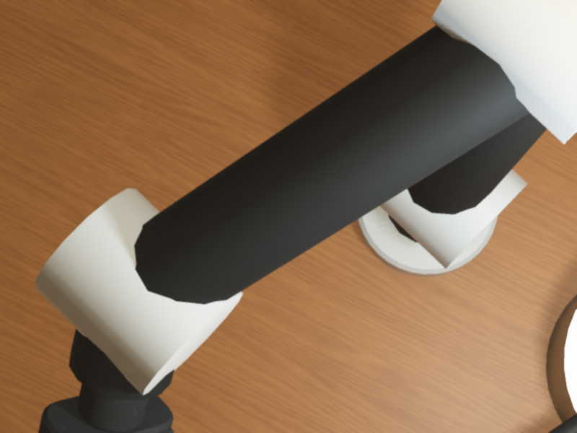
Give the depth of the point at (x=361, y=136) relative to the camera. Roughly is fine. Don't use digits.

ninety-two centimetres

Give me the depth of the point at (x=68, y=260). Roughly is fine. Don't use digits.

one hundred two centimetres

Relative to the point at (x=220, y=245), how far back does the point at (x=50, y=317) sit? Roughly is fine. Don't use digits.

forty-two centimetres

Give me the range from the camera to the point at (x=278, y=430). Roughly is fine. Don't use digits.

one hundred thirty-eight centimetres

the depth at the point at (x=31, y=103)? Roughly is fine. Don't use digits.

one hundred forty-three centimetres

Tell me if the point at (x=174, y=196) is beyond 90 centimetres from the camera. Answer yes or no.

yes

